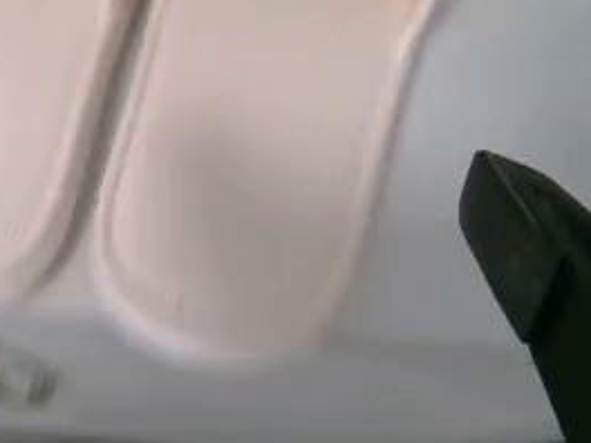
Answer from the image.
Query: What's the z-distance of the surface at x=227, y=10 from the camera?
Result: 26.8 centimetres
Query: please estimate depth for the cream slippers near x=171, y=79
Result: 25.7 centimetres
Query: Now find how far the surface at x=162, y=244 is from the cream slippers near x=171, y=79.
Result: 6.1 centimetres
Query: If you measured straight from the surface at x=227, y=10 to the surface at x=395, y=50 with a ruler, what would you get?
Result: 6.1 centimetres
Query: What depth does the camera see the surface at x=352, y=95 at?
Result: 25.9 centimetres
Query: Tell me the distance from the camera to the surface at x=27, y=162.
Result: 24.0 centimetres
